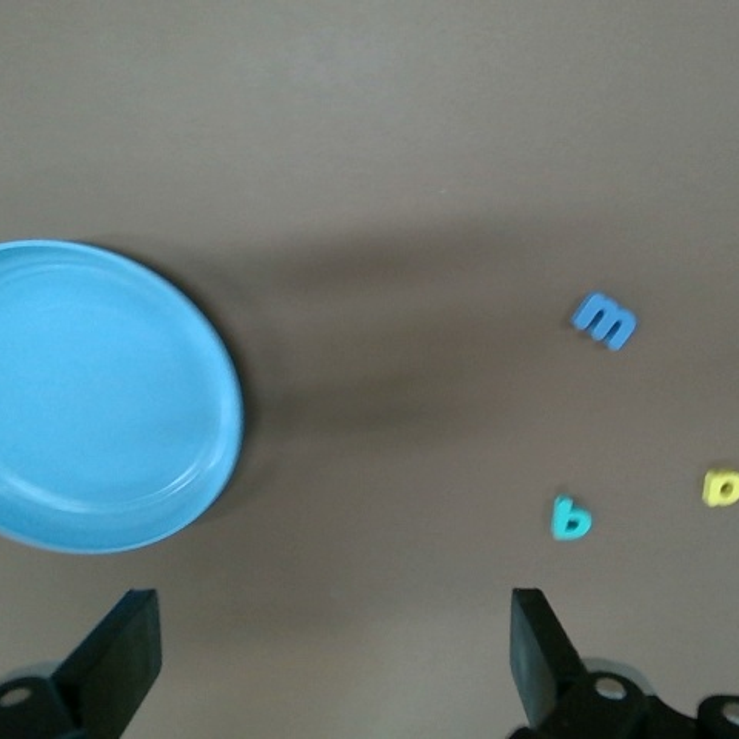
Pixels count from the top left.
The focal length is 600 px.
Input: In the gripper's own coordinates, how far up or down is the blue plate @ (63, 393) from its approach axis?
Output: up by 0.034 meters
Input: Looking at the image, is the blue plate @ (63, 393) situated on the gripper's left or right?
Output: left
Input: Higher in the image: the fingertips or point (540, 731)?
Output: the fingertips
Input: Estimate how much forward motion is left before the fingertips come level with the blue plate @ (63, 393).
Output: about 0.203 meters
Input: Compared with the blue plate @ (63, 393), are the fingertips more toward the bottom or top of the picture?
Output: bottom
